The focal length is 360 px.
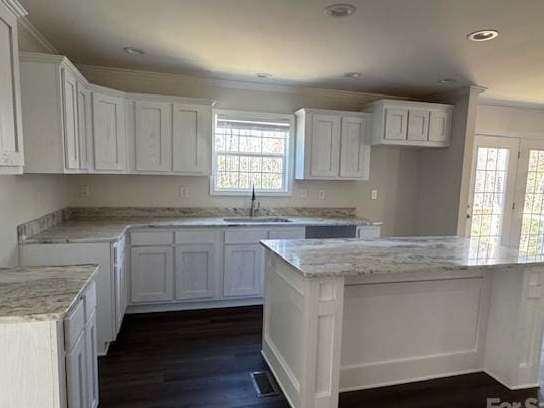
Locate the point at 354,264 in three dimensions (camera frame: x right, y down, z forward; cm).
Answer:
(47, 35, 205)

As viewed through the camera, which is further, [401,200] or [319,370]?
[401,200]

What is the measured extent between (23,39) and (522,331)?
13.2ft

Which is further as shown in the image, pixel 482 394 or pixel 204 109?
pixel 204 109

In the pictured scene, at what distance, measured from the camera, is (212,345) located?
2916mm

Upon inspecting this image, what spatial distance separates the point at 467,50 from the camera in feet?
9.79

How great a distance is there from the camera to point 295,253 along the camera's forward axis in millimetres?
2288

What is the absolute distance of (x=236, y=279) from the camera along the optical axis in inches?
147

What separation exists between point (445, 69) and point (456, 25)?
108 cm

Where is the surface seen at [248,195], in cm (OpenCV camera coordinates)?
(-28, -10, 433)

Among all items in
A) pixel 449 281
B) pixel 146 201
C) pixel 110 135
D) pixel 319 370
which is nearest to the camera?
pixel 319 370

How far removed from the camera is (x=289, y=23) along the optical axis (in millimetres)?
2550

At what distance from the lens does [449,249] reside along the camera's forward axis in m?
2.55

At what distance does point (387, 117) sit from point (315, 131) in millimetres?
829

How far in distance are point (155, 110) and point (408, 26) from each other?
7.94ft

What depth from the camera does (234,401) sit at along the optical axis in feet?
7.20

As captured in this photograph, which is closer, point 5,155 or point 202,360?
point 5,155

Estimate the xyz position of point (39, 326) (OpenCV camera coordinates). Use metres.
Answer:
(-0.83, 0.44, 1.27)

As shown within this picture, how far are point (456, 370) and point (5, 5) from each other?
11.1 feet

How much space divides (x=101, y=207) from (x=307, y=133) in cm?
241

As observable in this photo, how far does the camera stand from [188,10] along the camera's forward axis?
93.5 inches

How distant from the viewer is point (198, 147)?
3850 millimetres

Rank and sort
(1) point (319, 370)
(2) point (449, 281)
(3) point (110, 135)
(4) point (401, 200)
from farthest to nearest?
1. (4) point (401, 200)
2. (3) point (110, 135)
3. (2) point (449, 281)
4. (1) point (319, 370)
